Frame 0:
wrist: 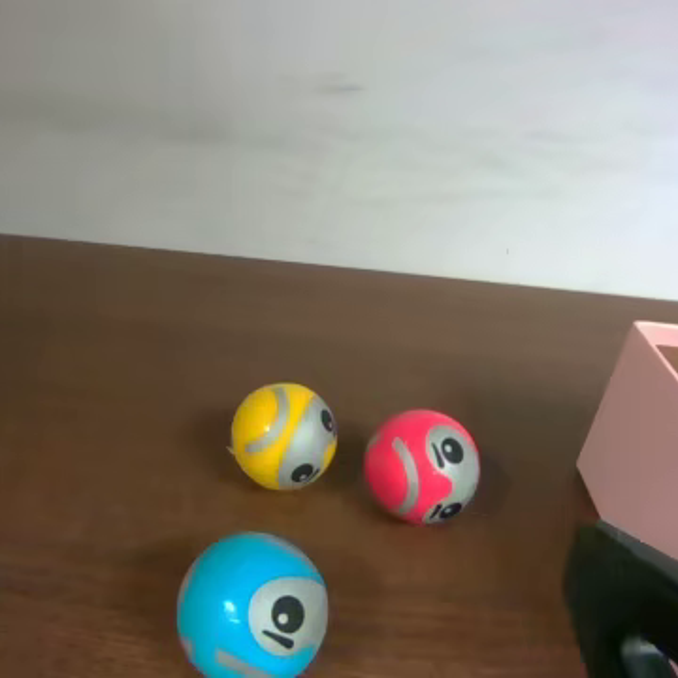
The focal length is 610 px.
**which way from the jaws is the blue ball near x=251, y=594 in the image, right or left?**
Left.

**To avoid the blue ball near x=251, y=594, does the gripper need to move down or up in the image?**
Up.

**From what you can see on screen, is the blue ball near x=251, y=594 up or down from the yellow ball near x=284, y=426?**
Down.

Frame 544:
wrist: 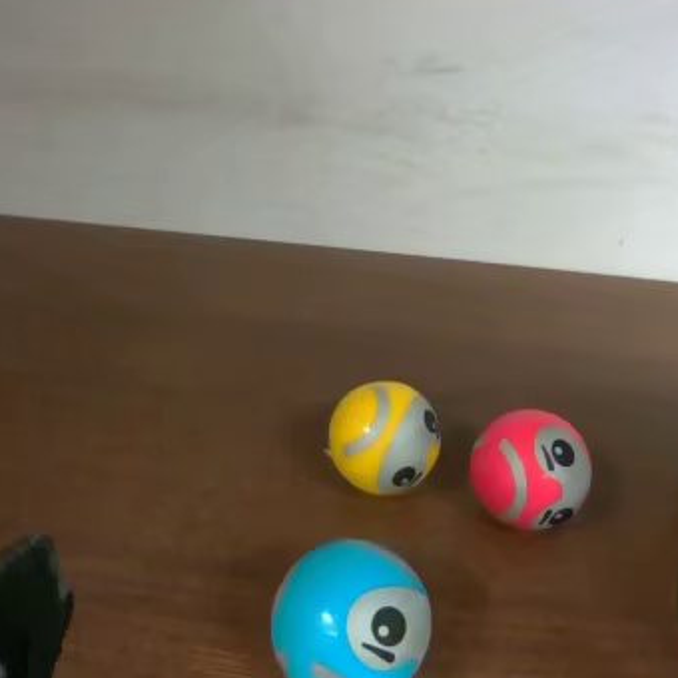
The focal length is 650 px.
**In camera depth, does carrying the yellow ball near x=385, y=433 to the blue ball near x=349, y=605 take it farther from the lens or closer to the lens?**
Closer.

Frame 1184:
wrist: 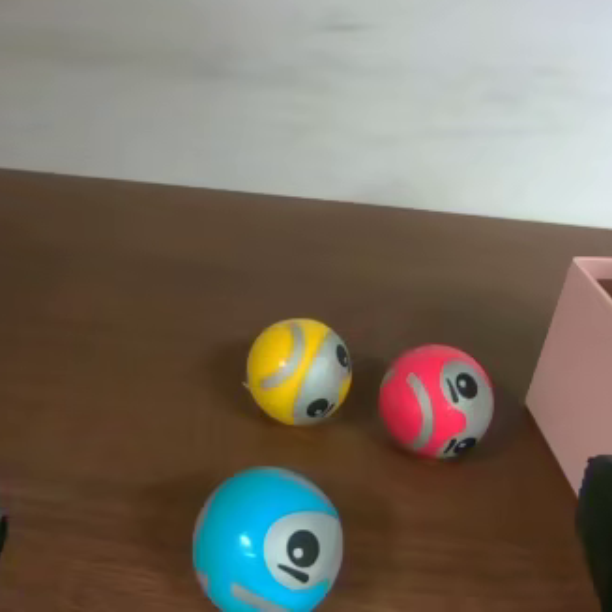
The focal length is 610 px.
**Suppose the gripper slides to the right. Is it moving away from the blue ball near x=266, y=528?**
Yes.

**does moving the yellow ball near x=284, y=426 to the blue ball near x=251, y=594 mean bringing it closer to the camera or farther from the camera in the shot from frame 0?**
Closer.

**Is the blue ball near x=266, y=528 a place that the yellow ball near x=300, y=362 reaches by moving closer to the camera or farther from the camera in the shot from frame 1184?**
Closer.

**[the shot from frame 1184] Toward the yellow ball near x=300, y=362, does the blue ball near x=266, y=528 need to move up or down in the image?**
Up.

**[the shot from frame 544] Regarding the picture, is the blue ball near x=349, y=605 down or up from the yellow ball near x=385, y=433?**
Down.

